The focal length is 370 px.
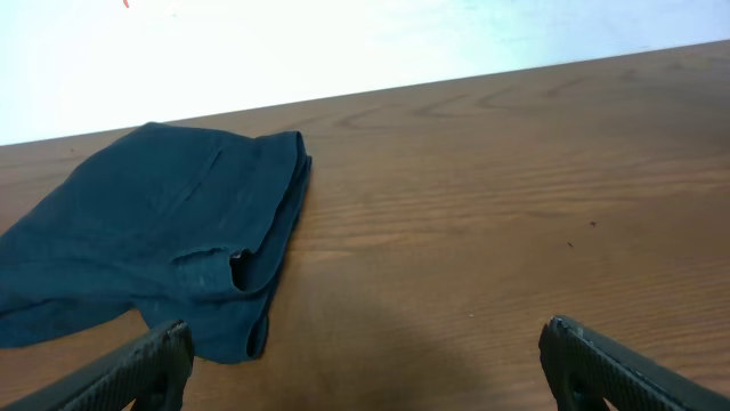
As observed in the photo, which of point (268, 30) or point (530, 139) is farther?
point (268, 30)

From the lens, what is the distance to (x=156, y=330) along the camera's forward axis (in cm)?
8.3

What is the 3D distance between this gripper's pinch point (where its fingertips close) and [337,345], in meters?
0.176

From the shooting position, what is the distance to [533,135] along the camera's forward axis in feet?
1.485

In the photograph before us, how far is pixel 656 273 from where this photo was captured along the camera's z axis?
283 millimetres

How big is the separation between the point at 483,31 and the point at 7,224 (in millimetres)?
658

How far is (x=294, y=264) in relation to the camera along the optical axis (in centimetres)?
32.1

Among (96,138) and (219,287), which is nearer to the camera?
(219,287)

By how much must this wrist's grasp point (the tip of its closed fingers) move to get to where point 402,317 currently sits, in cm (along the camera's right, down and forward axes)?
(2.6, 4.8, 17.6)

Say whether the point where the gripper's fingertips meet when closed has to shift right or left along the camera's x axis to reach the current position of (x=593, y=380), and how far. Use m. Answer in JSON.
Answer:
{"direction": "right", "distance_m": 0.048}

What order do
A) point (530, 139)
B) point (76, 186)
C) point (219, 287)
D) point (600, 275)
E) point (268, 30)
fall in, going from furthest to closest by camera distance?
1. point (268, 30)
2. point (530, 139)
3. point (76, 186)
4. point (600, 275)
5. point (219, 287)

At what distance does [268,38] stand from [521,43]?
392 mm

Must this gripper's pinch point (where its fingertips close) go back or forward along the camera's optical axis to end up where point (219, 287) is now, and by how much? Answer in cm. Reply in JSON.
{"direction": "forward", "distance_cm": 14.9}

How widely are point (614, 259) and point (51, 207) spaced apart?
470 millimetres

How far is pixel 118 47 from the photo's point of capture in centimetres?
49.2

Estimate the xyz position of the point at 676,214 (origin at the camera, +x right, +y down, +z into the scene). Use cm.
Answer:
(28.0, 0.7, 33.1)

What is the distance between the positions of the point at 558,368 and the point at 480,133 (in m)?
0.413

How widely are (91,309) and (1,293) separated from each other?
5.2 cm

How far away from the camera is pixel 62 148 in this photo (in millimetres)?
521

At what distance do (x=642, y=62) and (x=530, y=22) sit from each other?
208 mm

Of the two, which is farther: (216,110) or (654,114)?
(216,110)

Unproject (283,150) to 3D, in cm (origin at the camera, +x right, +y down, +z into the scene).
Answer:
(-8.6, -5.7, 37.9)

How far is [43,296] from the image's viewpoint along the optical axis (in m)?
0.243

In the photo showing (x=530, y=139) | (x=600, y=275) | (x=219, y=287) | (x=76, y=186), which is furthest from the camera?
(x=530, y=139)

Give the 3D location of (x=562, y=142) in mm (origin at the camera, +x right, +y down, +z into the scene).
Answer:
(231, -76, 436)

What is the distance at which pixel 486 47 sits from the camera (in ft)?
1.908

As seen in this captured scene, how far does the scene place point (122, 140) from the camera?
15.60 inches
